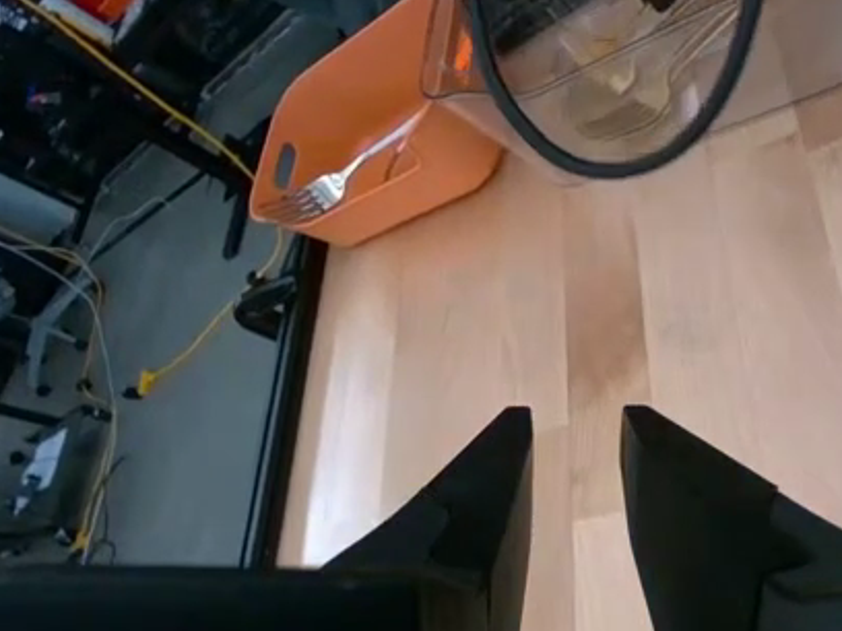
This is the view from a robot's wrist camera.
- How far to the side of the end effector does the silver fork near (x=314, y=198) lie?
- It's 6.4 inches to the left.
- How far in front of the end effector tip, along its axis, is the silver fork near (x=314, y=198)?
- 16.3 inches in the pointing direction.
